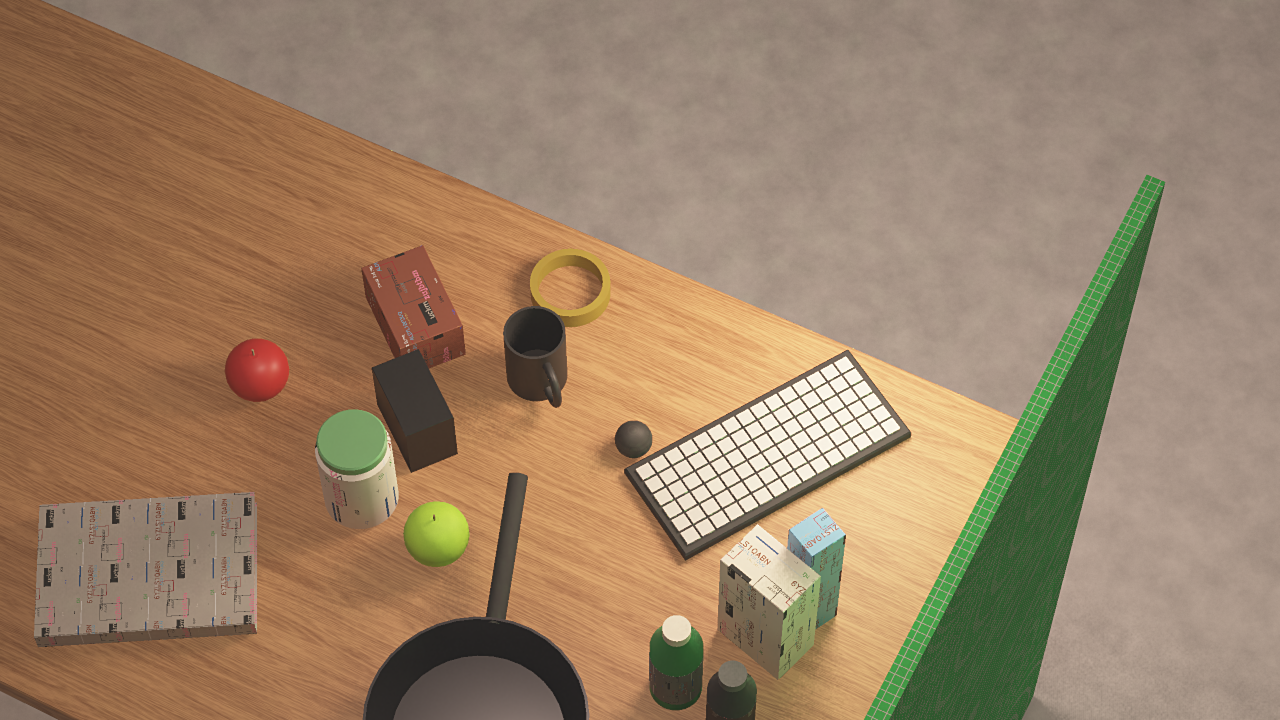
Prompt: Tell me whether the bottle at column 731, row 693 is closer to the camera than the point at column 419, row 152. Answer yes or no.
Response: yes

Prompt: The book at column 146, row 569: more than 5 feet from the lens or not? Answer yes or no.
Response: yes

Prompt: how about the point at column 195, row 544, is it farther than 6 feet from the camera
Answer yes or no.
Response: yes

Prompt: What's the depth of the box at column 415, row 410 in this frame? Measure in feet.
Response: 10.9 feet

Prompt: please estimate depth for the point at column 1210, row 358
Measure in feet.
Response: 13.9 feet

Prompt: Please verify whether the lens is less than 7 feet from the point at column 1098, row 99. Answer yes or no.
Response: no

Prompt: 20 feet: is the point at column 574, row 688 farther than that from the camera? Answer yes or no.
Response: no

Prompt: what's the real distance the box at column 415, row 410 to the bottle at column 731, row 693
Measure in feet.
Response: 1.6 feet

